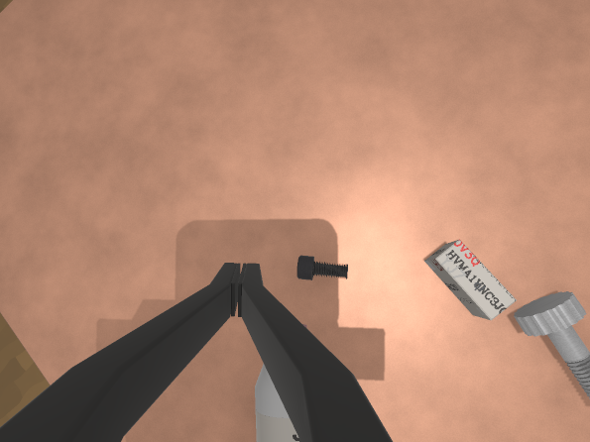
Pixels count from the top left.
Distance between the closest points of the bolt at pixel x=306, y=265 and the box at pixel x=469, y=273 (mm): 58
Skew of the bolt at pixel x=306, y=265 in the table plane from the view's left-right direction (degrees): 5
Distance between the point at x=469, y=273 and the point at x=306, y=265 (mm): 111
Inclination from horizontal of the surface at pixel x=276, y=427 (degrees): 15
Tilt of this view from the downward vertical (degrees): 11
